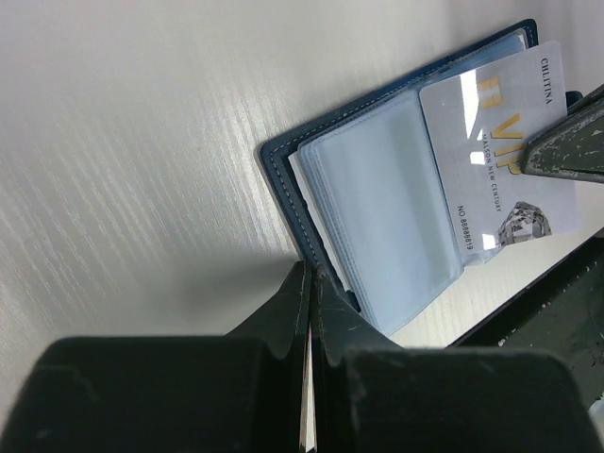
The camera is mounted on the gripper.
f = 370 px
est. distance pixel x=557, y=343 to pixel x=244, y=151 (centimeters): 26
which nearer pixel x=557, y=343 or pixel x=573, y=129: pixel x=573, y=129
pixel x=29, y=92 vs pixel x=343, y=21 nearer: pixel x=29, y=92
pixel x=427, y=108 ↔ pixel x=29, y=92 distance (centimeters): 14
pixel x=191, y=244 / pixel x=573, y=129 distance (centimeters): 16
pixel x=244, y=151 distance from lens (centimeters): 13
